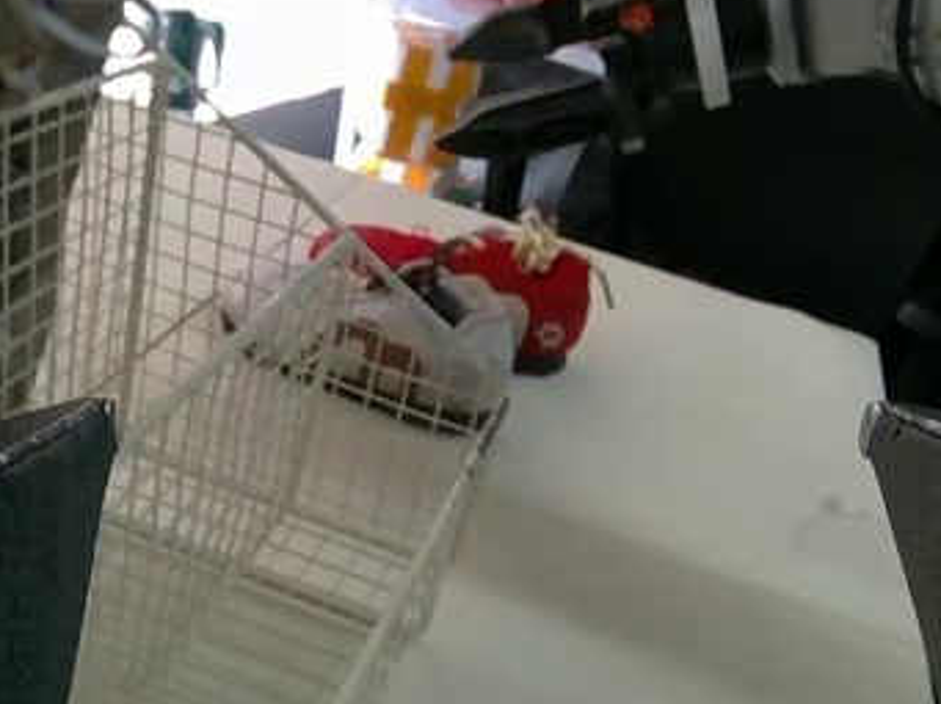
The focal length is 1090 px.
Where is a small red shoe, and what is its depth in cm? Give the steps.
Location: (539, 277)
Edge pixels: (493, 227), (573, 343)
Size in the image = sqrt((573 - 493)**2 + (343 - 227)**2) = 141 px
True size ~ 7.9 cm
Distance = focal length * true size / size in the image = 1090 * 7.9 / 141 = 61.1 cm
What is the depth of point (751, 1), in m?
0.414
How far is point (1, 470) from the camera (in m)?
0.076
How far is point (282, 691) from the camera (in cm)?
37.2
